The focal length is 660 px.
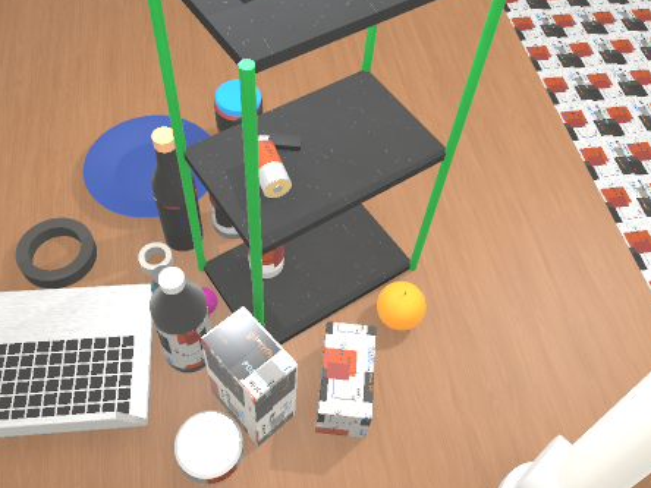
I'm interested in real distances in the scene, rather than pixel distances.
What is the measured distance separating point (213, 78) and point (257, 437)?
0.697 meters

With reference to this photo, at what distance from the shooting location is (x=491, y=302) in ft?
3.288

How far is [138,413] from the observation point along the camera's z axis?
0.865m

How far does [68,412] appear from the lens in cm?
85.9

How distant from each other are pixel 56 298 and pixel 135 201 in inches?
7.88

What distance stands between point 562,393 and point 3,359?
2.526 feet

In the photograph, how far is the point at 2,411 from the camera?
85.5cm

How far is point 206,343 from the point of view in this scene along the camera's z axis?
2.464 ft

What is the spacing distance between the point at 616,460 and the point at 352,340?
13.57 inches

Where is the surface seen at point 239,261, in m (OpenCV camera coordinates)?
(-0.130, 0.027, 1.000)

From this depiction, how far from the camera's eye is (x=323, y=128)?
808 mm

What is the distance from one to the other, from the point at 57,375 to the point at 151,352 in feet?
0.408

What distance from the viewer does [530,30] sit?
244.0 centimetres

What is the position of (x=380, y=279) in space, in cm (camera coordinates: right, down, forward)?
(8.3, 5.3, 99.8)

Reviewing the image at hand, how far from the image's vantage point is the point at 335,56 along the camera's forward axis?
128.6cm

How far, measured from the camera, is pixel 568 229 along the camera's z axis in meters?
1.087

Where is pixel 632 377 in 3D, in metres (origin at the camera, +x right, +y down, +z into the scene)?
(0.439, 0.190, 0.949)
